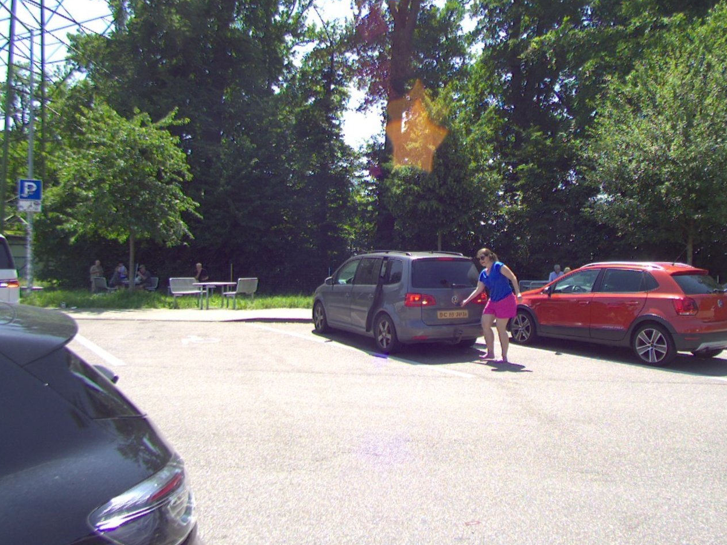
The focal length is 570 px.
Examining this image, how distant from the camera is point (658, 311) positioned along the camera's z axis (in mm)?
8099

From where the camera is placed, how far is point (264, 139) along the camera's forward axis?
2962cm

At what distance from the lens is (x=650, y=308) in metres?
8.30

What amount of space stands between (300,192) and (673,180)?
55.6 feet

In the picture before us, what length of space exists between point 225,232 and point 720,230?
19573 millimetres

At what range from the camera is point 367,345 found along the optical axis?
9.99 meters

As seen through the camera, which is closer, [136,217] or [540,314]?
[540,314]

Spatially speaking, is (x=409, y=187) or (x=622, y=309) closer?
(x=622, y=309)

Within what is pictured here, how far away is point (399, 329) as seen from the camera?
350 inches

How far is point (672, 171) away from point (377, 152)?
46.9 feet

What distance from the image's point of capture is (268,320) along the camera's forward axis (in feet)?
43.7

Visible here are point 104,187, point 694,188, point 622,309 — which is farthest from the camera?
point 104,187

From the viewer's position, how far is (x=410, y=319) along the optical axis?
870 centimetres

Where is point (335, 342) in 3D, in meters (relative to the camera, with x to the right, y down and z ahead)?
(-0.49, 1.19, 10.19)

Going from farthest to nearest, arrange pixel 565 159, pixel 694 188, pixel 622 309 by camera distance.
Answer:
pixel 565 159 → pixel 694 188 → pixel 622 309

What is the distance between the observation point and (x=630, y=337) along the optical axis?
8.56 meters

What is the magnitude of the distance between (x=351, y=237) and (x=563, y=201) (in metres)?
11.6

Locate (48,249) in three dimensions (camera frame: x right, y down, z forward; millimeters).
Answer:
(-16894, -1214, 30852)

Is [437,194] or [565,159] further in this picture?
[565,159]

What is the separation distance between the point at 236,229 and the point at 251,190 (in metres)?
1.90

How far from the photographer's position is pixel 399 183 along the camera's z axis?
18.5 meters

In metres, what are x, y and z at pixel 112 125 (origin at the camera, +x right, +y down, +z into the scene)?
(-7.85, -4.44, 17.86)

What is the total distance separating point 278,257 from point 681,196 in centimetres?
1813
